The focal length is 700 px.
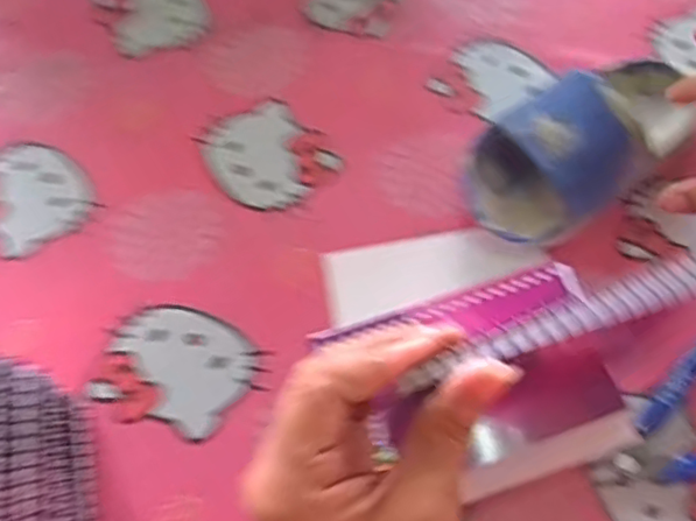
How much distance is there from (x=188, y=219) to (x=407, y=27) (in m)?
0.210

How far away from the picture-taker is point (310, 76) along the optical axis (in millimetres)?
486

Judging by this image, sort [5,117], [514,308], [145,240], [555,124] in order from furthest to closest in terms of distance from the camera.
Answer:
[5,117] > [145,240] > [555,124] > [514,308]

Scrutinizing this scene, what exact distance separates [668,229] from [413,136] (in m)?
0.171

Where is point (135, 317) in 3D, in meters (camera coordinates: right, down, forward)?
(-0.124, 0.033, 0.417)

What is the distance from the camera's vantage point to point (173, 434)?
1.267 ft

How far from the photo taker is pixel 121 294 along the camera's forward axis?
0.424 metres

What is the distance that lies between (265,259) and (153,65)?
0.172 m

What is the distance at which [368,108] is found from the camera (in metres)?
0.473

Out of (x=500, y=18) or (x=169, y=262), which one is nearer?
(x=169, y=262)

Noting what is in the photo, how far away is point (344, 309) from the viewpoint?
1.335 ft

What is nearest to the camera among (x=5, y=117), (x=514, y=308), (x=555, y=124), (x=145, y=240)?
(x=514, y=308)

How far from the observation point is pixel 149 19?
50.9 centimetres

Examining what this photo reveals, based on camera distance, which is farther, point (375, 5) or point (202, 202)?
point (375, 5)

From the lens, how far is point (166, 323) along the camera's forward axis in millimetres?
415

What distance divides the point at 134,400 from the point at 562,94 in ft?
0.974

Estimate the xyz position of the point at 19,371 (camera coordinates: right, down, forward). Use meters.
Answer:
(-0.143, 0.048, 0.314)

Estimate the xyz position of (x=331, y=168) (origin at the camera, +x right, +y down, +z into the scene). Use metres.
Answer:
(-0.010, -0.060, 0.453)

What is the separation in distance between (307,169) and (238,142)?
5.0cm

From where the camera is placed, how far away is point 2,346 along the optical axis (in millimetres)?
407

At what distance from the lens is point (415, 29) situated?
0.496 meters

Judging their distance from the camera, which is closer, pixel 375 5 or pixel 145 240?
pixel 145 240

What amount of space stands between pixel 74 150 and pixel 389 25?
23.5cm
